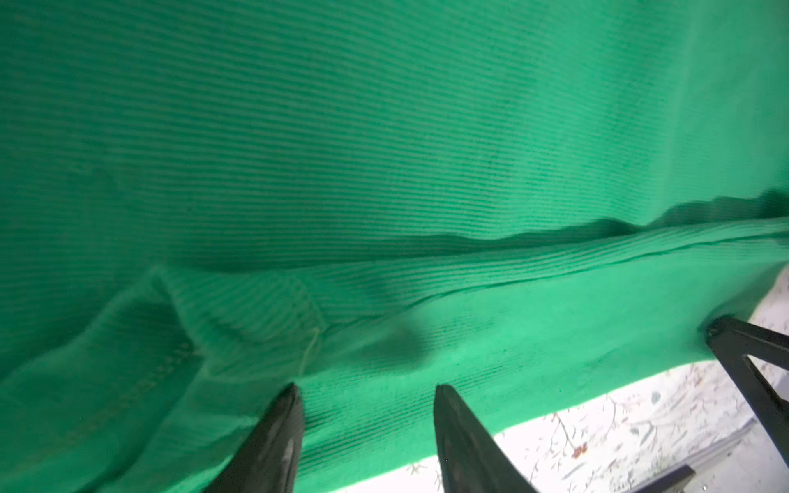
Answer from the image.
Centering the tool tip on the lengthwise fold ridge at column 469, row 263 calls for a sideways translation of 3.3 cm to the right.
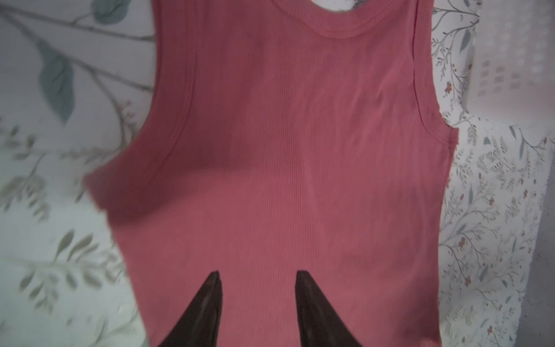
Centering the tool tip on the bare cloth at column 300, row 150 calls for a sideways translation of 3.6 cm to the right.
